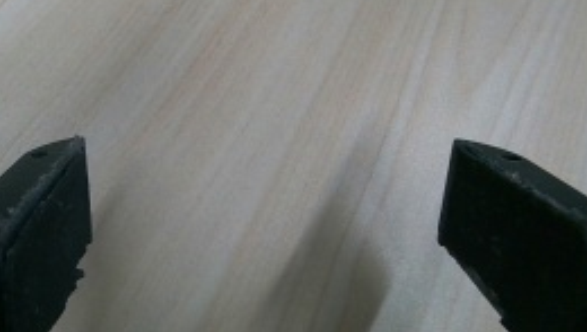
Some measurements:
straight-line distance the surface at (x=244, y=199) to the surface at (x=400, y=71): 0.058 meters
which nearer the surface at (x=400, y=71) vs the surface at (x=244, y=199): the surface at (x=244, y=199)
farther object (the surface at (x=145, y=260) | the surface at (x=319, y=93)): the surface at (x=319, y=93)
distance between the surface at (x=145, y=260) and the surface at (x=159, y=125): 0.033 meters
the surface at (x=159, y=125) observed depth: 0.118 meters
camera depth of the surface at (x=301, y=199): 0.122 meters
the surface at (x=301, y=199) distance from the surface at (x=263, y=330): 0.032 meters
